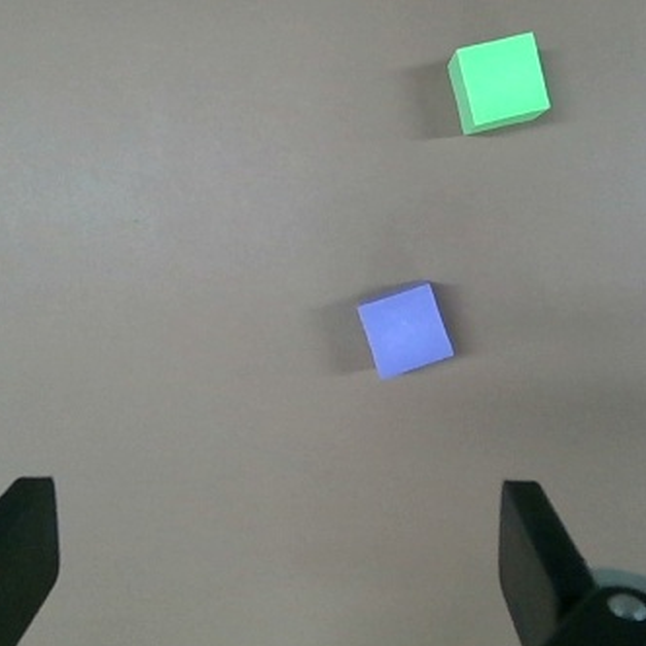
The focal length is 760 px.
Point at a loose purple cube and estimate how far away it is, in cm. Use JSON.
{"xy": [401, 331], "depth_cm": 58.6}
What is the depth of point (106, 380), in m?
0.657
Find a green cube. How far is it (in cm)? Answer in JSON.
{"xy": [499, 84], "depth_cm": 58.0}
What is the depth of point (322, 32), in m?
0.647
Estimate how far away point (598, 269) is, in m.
0.637
